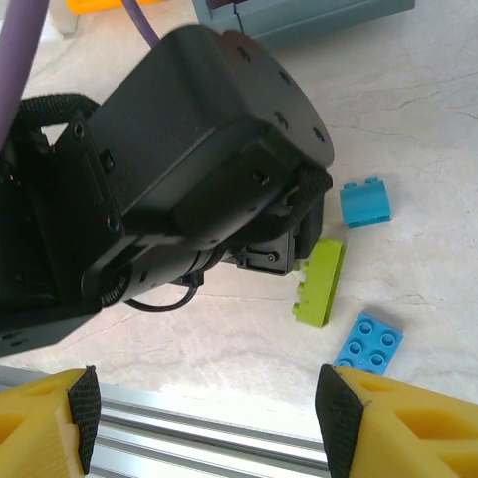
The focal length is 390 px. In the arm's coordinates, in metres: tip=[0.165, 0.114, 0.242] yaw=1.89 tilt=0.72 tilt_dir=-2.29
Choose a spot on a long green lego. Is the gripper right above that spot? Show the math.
Long green lego: at (322, 282)
Spot straight below the gripper: (327, 324)
Offset right in the picture ~ 0.000 m
Offset up in the picture ~ 0.032 m
Picture right, in the arm's axes = (cos(yaw), sin(yaw)) = (cos(1.89), sin(1.89)) = (-0.314, 0.949)
Picture up, in the arm's axes = (-sin(yaw), cos(yaw)) = (-0.949, -0.314)
Move = offset right * picture right + offset up * picture up = 0.000 * (-0.314, 0.949) + 0.032 * (-0.949, -0.314) = (-0.030, -0.010) m
Goal = tip + move = (0.165, 0.114) + (-0.030, -0.010) = (0.135, 0.104) m
Distance to move = sqrt((-0.030)**2 + (-0.010)**2) = 0.032 m
Lined up (within 0.02 m)? 0.032 >= 0.02, so no
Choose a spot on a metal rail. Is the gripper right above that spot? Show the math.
Metal rail: at (215, 442)
Spot straight below the gripper: (327, 324)
Offset right in the picture ~ -0.101 m
Offset up in the picture ~ -0.104 m
Picture right, in the arm's axes = (cos(yaw), sin(yaw)) = (cos(1.89), sin(1.89)) = (-0.314, 0.949)
Picture up, in the arm's axes = (-sin(yaw), cos(yaw)) = (-0.949, -0.314)
Move = offset right * picture right + offset up * picture up = -0.101 * (-0.314, 0.949) + (-0.104) * (-0.949, -0.314) = (0.130, -0.063) m
Goal = tip + move = (0.165, 0.114) + (0.130, -0.063) = (0.295, 0.051) m
Distance to move = sqrt(0.130**2 + (-0.063)**2) = 0.144 m
Lined up (within 0.02 m)? 0.144 >= 0.02, so no
